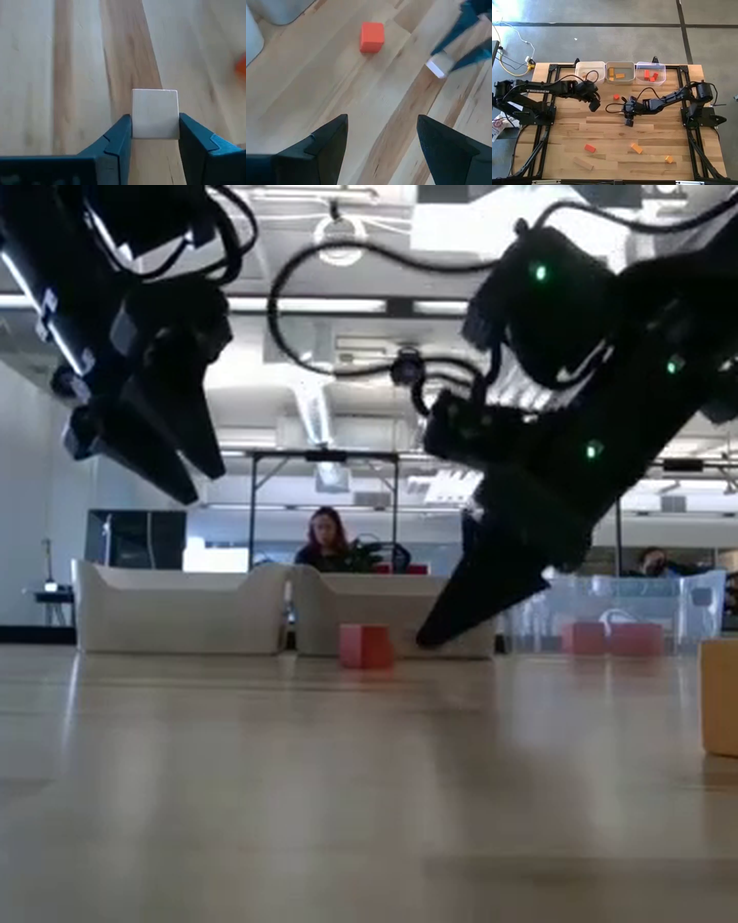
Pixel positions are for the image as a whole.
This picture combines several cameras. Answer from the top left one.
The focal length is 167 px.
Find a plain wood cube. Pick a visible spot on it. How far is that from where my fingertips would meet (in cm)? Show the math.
Where the fingertips would meet: at (153, 121), depth ≈ 10.9 cm
Plain wood cube: at (155, 121), depth ≈ 9.7 cm
Ahead = object depth - fingertip depth = 9.7 - 10.9 = -1.2 cm
Right of the fingertips ≈ 0.0 cm
Down from the fingertips ≈ -0.2 cm
Distance = sqrt(ahead^2 + right^2 + down^2) = sqrt((-1.2)^2 + 0.0^2 + (-0.2)^2) = 1.2 cm
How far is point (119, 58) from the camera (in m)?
0.144
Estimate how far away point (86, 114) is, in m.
0.124
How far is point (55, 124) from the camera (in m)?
0.120
